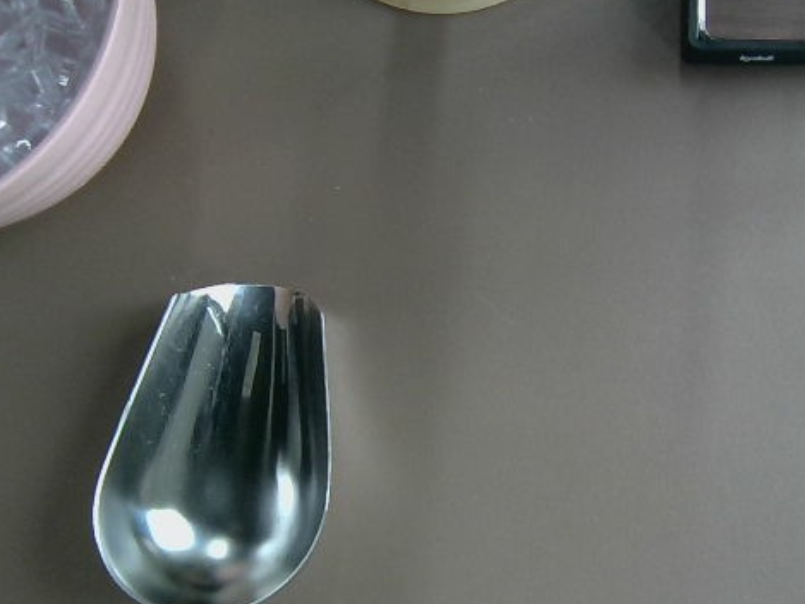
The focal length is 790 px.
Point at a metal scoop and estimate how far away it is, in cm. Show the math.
Pixel: (211, 495)
Opposite edges: (98, 484), (303, 562)
Span in pixels = √((303 − 98)² + (562 − 484)²) = 219 px
True span ≈ 9.5 cm
Distance from the camera = focal length × true span / span in pixels = 790 × 9.5 / 219 = 34.3 cm
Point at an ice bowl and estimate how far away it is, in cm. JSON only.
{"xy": [62, 19], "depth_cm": 33.8}
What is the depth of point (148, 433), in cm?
35.1
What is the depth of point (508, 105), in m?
0.39
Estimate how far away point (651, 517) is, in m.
0.38
